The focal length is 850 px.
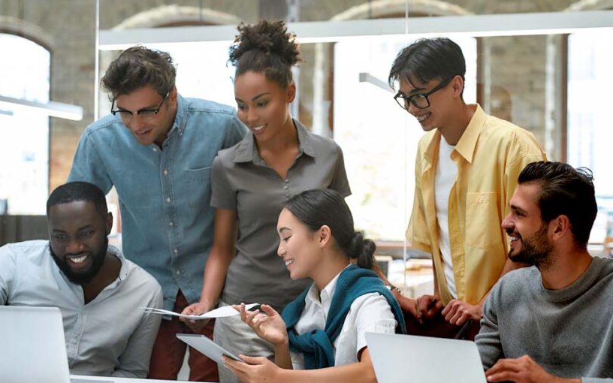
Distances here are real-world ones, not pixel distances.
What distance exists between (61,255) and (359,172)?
10.3 feet

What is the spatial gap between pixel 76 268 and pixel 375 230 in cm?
317

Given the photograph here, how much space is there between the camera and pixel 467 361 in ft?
5.61

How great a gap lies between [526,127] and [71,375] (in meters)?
4.10

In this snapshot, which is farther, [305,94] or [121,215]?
[305,94]

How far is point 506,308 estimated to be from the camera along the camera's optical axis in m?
2.17

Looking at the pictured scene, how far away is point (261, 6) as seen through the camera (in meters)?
6.45

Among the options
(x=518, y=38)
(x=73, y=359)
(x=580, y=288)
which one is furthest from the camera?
(x=518, y=38)

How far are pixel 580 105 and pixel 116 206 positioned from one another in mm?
3340

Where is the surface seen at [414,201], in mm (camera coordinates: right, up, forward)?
(393, -37, 3097)

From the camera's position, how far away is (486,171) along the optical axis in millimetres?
2698

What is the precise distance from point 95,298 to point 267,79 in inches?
37.9

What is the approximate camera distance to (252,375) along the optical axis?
2.16m

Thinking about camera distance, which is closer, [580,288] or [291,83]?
[580,288]

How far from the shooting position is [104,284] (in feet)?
9.83

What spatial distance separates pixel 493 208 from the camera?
2.71m

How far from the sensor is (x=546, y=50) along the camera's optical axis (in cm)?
599

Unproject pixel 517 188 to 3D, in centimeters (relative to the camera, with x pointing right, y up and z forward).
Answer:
(54, 1, 216)

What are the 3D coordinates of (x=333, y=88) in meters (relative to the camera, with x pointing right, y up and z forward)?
(0.19, 0.72, 5.96)

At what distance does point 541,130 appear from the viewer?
19.5 feet

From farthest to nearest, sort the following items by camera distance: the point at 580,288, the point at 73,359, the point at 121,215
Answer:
the point at 121,215
the point at 73,359
the point at 580,288

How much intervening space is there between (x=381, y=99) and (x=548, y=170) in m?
3.75

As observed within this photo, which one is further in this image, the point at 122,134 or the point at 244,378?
the point at 122,134
